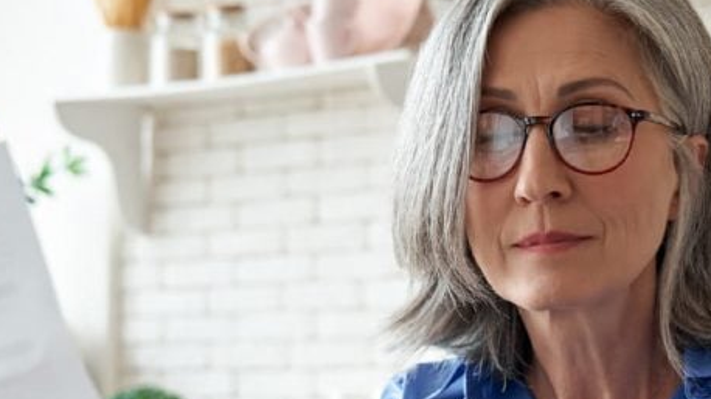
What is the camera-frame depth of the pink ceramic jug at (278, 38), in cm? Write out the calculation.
Edge pixels: (243, 41), (309, 41)
Physical size across the line of sight: about 15.9 cm
Size in pixels = 309 - 243 = 66 px
Focal length: about 1800 px
Depth = focal length * physical size / size in pixels = 1800 * 15.9 / 66 = 433.6 cm
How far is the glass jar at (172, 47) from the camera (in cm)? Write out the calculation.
Edge pixels: (175, 10), (175, 83)
Physical size across the line of sight: about 18.7 cm
Size in pixels = 83 - 10 = 73 px
Depth = focal length * physical size / size in pixels = 1800 * 18.7 / 73 = 461.1 cm
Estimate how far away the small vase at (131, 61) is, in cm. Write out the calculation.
Edge pixels: (129, 29), (129, 86)
Physical size across the line of sight: about 14.9 cm
Size in pixels = 86 - 29 = 57 px
Depth = focal length * physical size / size in pixels = 1800 * 14.9 / 57 = 470.5 cm
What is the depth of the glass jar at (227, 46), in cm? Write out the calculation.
Edge pixels: (227, 2), (227, 77)
Physical size across the line of sight: about 18.7 cm
Size in pixels = 77 - 2 = 75 px
Depth = focal length * physical size / size in pixels = 1800 * 18.7 / 75 = 448.8 cm
